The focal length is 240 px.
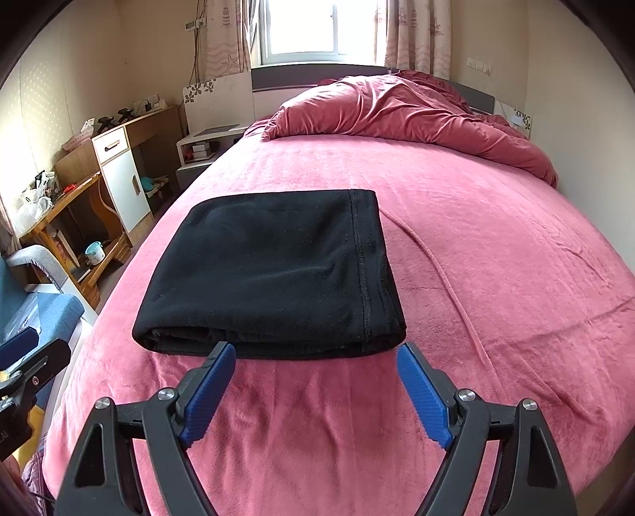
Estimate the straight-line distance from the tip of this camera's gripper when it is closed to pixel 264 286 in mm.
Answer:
114

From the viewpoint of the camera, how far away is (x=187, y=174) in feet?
4.708

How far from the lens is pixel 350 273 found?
0.235 metres

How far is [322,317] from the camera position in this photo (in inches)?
7.98

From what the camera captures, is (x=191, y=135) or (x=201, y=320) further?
(x=191, y=135)

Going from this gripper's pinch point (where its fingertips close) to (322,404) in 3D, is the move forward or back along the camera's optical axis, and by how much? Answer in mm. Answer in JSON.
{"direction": "forward", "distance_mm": 77}

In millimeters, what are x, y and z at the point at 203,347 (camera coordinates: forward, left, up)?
(232, 116, -76)

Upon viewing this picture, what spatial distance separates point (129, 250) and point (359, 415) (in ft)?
5.016

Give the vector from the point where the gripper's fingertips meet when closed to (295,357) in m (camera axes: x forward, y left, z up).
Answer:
(0.107, 0.020, -0.044)

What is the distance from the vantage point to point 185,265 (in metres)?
0.258

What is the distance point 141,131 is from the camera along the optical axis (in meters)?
1.271

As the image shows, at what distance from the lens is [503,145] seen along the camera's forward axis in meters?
0.800

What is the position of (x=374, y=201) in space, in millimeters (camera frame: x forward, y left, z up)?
(294, -76, 94)

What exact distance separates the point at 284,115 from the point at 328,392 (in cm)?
104.9

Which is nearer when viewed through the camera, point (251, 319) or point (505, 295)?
point (251, 319)

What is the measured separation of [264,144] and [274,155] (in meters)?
0.180

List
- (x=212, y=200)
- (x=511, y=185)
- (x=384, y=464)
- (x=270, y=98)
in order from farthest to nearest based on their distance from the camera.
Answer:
(x=270, y=98)
(x=511, y=185)
(x=212, y=200)
(x=384, y=464)

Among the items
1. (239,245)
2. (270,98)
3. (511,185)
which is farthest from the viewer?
(270,98)

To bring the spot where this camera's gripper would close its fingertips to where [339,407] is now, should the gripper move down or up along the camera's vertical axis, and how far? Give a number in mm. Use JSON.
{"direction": "down", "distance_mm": 85}

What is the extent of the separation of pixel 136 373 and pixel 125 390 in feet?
0.091

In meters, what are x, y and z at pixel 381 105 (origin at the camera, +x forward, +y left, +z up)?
(0.861, -0.302, 0.757)

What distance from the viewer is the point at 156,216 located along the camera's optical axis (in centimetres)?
148.2

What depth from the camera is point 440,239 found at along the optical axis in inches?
15.14

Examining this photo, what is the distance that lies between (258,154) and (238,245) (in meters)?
0.617

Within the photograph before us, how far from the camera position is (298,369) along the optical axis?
232 mm

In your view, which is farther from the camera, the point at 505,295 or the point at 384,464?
the point at 505,295

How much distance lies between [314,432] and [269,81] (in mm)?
1878
